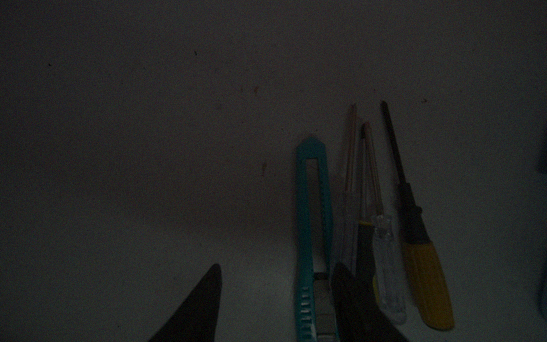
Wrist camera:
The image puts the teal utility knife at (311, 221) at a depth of 5.9 inches.
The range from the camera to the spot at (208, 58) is 6.7 inches.
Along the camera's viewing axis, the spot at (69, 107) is 6.6 inches out.
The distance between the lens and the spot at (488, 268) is 6.1 inches.
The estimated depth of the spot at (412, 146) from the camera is 6.3 inches.
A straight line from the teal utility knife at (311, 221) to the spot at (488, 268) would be 5.9 inches long.
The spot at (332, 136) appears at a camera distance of 6.4 inches.
